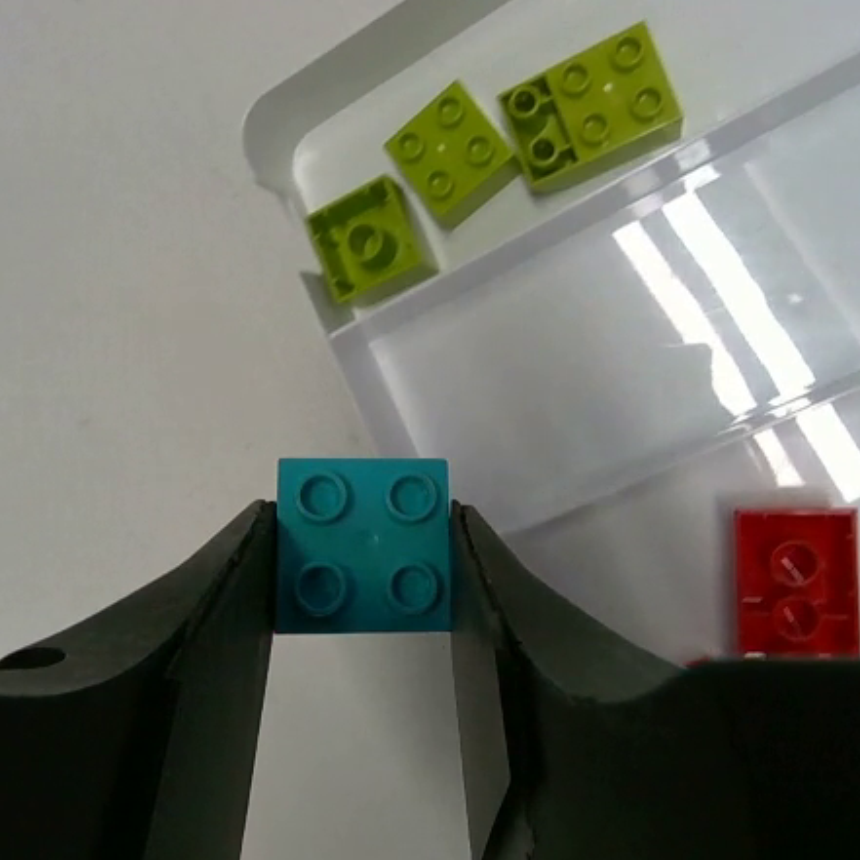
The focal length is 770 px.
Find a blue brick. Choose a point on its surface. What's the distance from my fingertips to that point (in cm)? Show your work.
Where the fingertips would meet: at (365, 524), depth ≈ 14.9 cm
Blue brick: at (365, 523), depth ≈ 13.7 cm
Ahead = object depth − fingertip depth = 13.7 − 14.9 = -1.2 cm
Right of the fingertips ≈ 0.0 cm
Down from the fingertips ≈ -0.1 cm
Distance = √(ahead² + right² + down²) = √((-1.2)² + 0.0² + (-0.1)²) = 1.2 cm
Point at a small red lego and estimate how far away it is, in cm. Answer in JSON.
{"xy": [794, 552], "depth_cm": 21.5}
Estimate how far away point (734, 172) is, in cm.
23.2
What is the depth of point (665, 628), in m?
0.248
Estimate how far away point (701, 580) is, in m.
0.244
